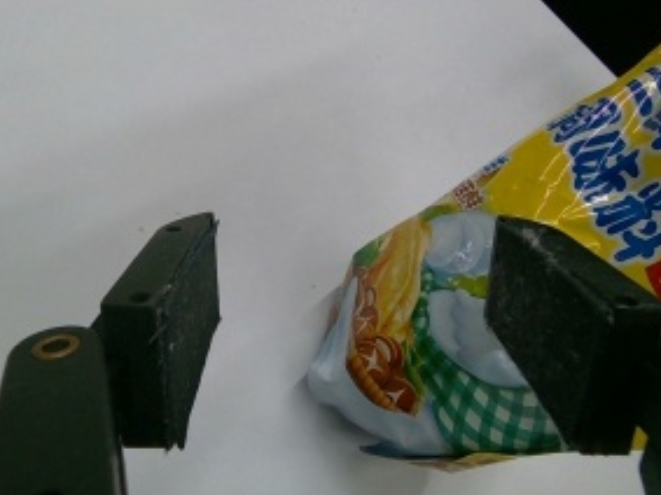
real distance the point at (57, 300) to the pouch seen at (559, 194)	6.7in
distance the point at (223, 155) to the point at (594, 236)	6.3in
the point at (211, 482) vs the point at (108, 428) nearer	The point at (108, 428)
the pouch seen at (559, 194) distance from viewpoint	6.4in
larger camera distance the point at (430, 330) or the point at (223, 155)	The point at (223, 155)
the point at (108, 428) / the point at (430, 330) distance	4.9in
